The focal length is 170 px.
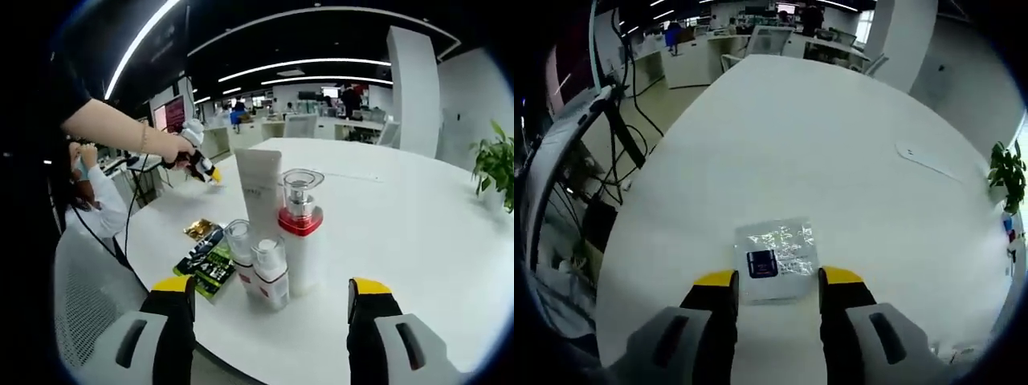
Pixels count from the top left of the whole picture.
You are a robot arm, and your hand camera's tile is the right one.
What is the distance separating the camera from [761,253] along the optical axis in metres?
0.121

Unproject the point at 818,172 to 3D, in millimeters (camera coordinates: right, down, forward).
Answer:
(60, -28, 223)

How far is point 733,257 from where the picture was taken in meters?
0.157

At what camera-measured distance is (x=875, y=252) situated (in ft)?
0.543

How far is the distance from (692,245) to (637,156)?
371 mm

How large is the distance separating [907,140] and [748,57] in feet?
2.200

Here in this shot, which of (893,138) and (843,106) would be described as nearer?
(893,138)

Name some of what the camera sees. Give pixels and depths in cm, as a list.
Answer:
- dark blue label (763, 264): 11.6 cm
- wide white oval table (835, 160): 23.7 cm

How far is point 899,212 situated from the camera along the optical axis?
0.645 ft

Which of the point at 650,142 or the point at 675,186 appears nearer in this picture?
the point at 675,186

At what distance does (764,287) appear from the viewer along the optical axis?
10.7cm

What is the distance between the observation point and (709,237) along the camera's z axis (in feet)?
0.544

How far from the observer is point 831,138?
264 mm

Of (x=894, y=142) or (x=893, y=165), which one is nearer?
(x=893, y=165)

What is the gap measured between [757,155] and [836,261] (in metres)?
0.169

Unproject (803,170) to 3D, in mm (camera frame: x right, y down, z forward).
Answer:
(38, -29, 223)

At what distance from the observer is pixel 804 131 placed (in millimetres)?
269

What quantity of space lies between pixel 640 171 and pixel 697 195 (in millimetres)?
125
